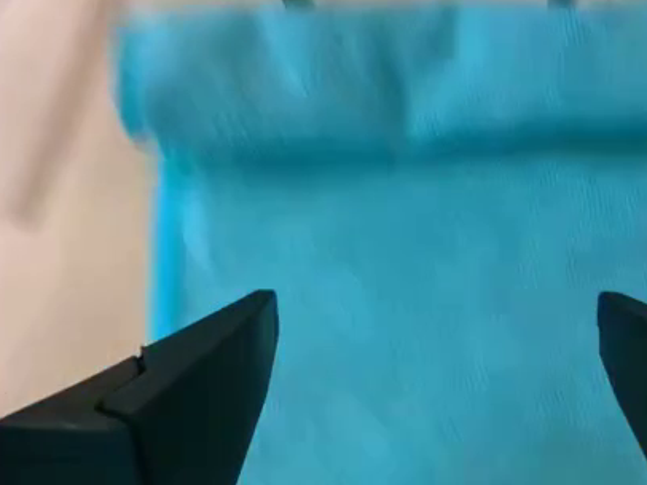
you're the gripper. is the turquoise towel at (459,161) less than 11 centimeters from your fingertips?
[A] Yes [B] No
-> [A] Yes
